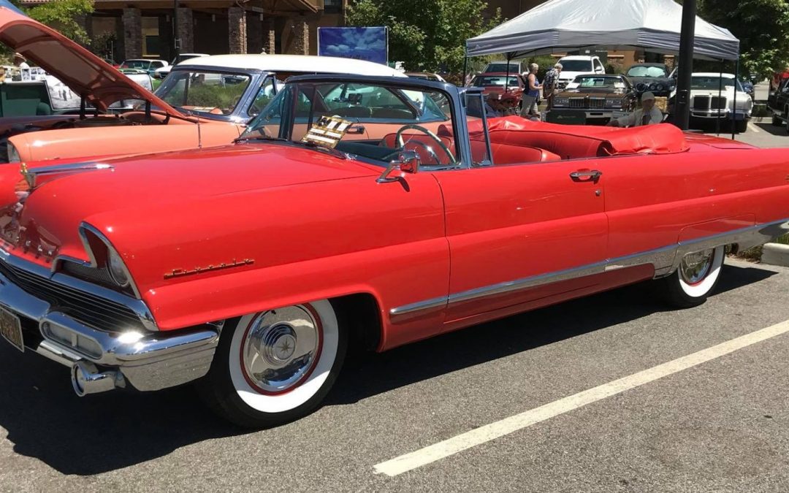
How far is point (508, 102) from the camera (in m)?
8.977
